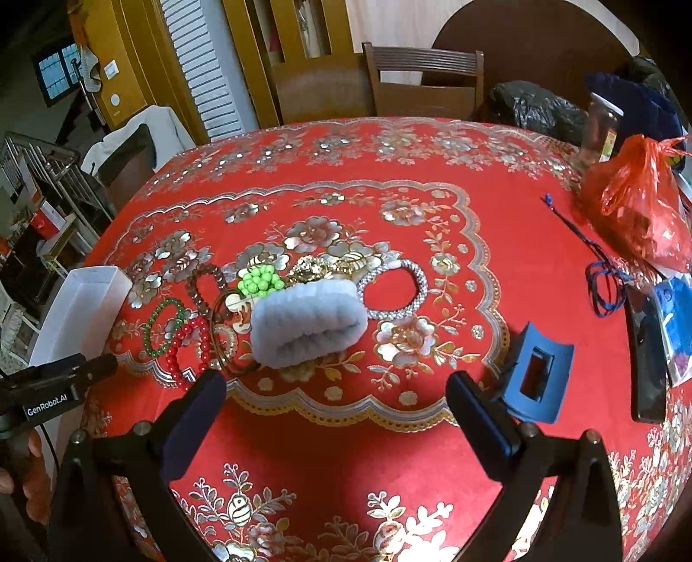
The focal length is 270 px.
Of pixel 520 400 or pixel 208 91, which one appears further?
pixel 208 91

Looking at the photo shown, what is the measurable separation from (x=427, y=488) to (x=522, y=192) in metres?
0.358

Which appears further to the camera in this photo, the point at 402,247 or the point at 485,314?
the point at 402,247

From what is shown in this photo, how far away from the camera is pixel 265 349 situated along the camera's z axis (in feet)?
0.564

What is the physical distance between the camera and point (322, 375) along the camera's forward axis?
0.186 m

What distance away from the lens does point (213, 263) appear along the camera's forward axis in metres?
0.271

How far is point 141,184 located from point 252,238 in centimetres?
99.4

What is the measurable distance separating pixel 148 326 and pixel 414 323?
0.876 feet

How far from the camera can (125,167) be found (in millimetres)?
751

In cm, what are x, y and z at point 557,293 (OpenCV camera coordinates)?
(21.4, -0.2, 18.7)

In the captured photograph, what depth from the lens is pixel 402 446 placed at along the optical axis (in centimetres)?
14.9

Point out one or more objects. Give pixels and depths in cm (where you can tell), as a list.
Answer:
- fluffy grey band (308,327)
- gold jewelry (322,265): 24.4 cm
- white box (82,302)

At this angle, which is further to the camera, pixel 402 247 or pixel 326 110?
pixel 326 110

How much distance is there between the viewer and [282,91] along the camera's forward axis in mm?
753

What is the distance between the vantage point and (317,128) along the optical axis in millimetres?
460

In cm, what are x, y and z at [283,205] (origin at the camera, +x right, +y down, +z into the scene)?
(-6.3, -11.1, 31.0)

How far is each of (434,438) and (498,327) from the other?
10.1cm

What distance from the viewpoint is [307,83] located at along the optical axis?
713 mm
